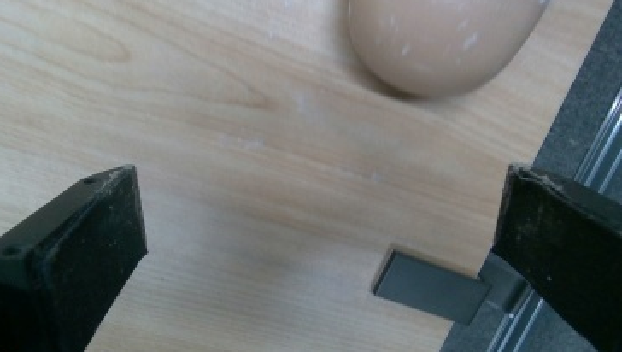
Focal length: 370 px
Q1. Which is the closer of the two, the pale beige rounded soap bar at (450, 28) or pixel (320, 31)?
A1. That would be the pale beige rounded soap bar at (450, 28).

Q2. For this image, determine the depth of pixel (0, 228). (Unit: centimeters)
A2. About 13.3 centimeters from the camera.

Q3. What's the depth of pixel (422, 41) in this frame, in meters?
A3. It's roughly 0.103 meters from the lens.

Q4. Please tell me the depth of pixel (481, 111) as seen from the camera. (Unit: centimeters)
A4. That's 13.5 centimeters.

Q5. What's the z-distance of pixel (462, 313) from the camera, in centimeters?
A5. Approximately 15.7 centimeters.

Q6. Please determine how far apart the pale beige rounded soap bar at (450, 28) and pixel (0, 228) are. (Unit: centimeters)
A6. Just about 16.7 centimeters.

